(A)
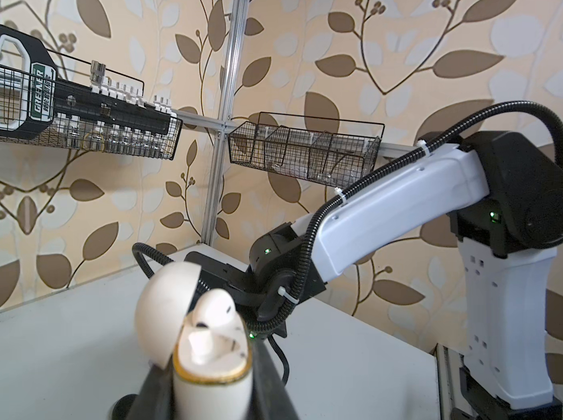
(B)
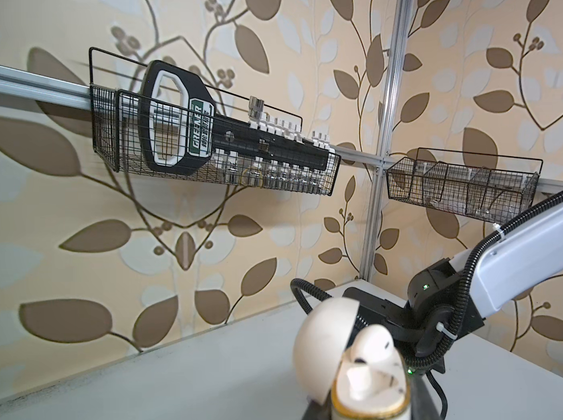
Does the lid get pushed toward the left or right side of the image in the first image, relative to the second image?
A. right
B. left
B
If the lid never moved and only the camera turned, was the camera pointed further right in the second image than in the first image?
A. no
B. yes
A
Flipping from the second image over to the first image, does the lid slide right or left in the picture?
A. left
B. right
A
